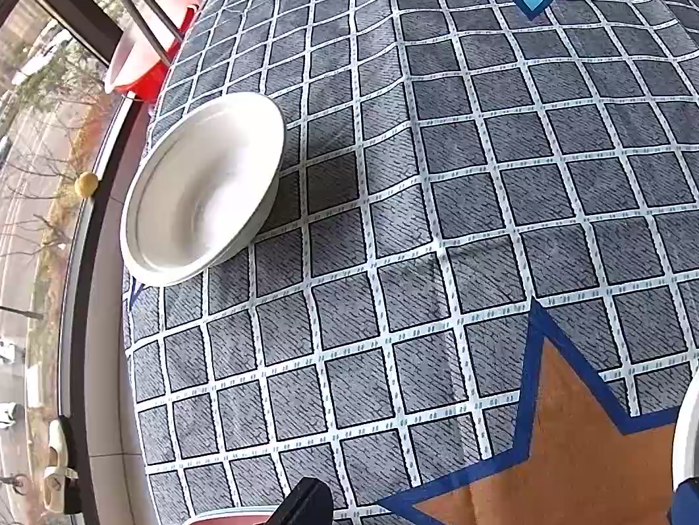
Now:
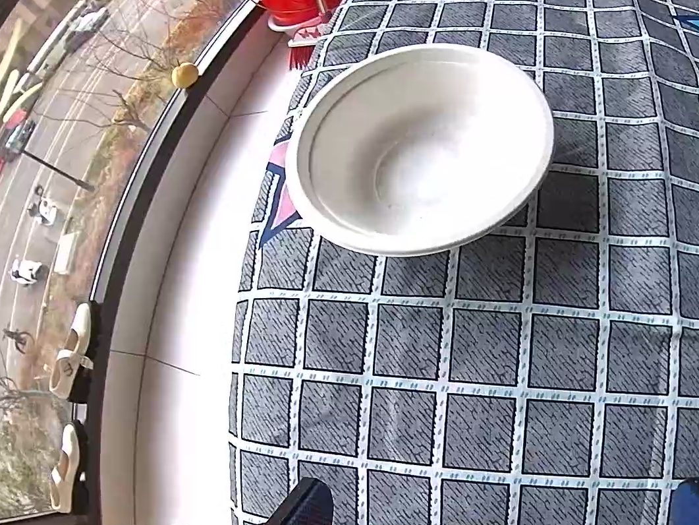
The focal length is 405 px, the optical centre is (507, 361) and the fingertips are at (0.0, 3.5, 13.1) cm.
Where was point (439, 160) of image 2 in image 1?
[229, 193]
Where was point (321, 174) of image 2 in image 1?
[146, 240]
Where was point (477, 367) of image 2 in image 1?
[282, 347]
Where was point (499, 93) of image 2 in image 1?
[252, 122]
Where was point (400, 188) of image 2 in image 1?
[208, 228]
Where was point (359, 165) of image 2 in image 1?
[179, 224]
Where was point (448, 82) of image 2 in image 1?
[220, 131]
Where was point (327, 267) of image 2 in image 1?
[171, 308]
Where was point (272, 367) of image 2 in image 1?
[152, 399]
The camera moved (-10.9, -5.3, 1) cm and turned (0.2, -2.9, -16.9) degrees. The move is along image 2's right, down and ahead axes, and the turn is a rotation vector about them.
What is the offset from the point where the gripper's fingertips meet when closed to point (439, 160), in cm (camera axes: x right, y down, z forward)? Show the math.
In image 1: (229, 193)
Lens distortion: too large to triangulate
Estimated depth ≈ 22.8 cm
Right of the camera ≈ -4.3 cm
Down from the camera ≈ -12.5 cm
Offset = (right, down, depth) - fingertips = (-4.3, -12.5, 22.8) - (0.0, 3.5, 13.1) = (-4.3, -16.0, 9.7) cm
Is that point where the fingertips would close? no
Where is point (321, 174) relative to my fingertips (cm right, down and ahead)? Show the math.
In image 1: (146, 240)
Lens distortion: too large to triangulate
Estimated depth ≈ 19.2 cm
Right of the camera ≈ -10.5 cm
Down from the camera ≈ -10.5 cm
Offset = (right, down, depth) - fingertips = (-10.5, -10.5, 19.2) - (0.0, 3.5, 13.1) = (-10.5, -14.0, 6.1) cm
Is that point where the fingertips would close? no
